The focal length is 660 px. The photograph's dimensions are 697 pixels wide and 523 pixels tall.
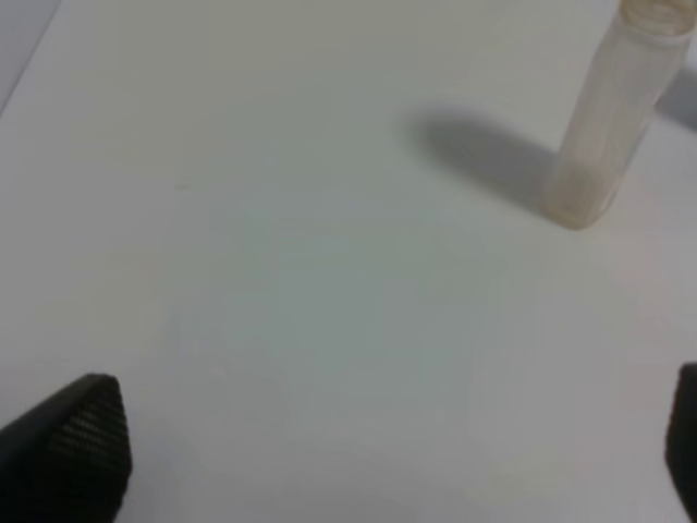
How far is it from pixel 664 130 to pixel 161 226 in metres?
0.342

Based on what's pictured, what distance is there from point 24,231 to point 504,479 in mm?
296

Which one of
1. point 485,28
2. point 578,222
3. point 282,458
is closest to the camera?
point 282,458

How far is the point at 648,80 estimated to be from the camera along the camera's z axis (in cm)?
33.3

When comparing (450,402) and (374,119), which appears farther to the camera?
(374,119)

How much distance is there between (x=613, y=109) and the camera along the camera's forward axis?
13.74 inches

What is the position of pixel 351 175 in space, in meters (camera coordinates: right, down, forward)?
(0.003, -0.052, 0.423)

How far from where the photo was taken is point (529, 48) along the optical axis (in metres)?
0.521

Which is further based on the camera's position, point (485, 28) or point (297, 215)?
point (485, 28)

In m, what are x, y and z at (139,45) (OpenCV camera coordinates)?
(-0.158, -0.162, 0.510)

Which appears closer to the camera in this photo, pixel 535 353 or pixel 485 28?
pixel 535 353

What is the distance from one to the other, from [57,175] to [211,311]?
0.150m

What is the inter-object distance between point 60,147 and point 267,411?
239 millimetres

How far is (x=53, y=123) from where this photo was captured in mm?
450

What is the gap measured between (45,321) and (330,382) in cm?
15.3

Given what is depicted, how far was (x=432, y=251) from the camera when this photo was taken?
0.384m

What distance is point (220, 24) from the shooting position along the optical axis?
0.532 m

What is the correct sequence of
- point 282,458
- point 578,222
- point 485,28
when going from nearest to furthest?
point 282,458
point 578,222
point 485,28

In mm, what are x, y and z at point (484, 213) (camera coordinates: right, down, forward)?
(83, -27, 405)

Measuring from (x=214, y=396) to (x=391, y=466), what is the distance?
0.300 ft

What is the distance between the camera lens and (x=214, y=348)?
1.113ft

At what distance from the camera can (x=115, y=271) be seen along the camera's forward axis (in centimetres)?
37.0

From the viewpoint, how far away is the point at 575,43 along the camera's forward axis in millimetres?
527
